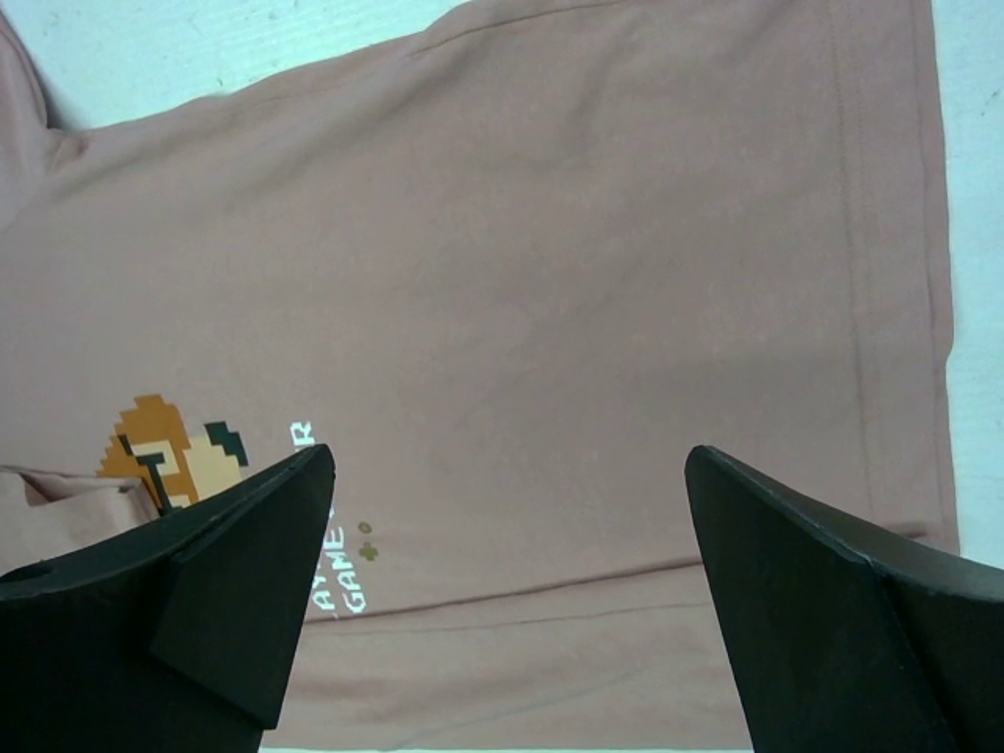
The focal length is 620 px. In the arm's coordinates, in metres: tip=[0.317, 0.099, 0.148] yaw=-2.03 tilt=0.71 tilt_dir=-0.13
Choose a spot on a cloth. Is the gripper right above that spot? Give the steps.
Cloth: at (527, 250)
Spot straight below the gripper: (592, 364)
Offset right in the image ≈ -0.029 m
Offset up in the image ≈ 0.050 m
Image right, in the arm's axes = (cos(yaw), sin(yaw)) = (cos(-2.03), sin(-2.03)) = (-0.443, -0.896)
Image up, in the arm's axes = (-sin(yaw), cos(yaw)) = (0.896, -0.443)
Move = offset right × image right + offset up × image up = -0.029 × (-0.443, -0.896) + 0.050 × (0.896, -0.443) = (0.058, 0.004) m
Goal = tip + move = (0.317, 0.099) + (0.058, 0.004) = (0.375, 0.103) m
Length of the move = √(0.058² + 0.004²) = 0.058 m
Lined up (within 0.02 m)? 0.058 ≥ 0.02, so no
